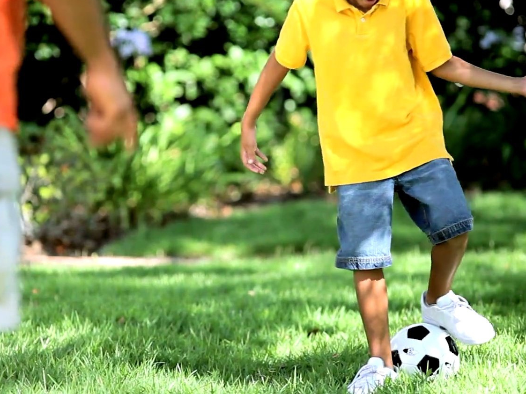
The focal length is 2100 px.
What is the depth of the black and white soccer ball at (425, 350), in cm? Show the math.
Edge pixels: (391, 350), (458, 350)
Actual size ≈ 21.2 cm
Size in pixels = 458 − 391 = 67 px
Distance from the camera = focal length × actual size ÷ size in pixels = 2100 × 21.2 ÷ 67 = 664.5 cm
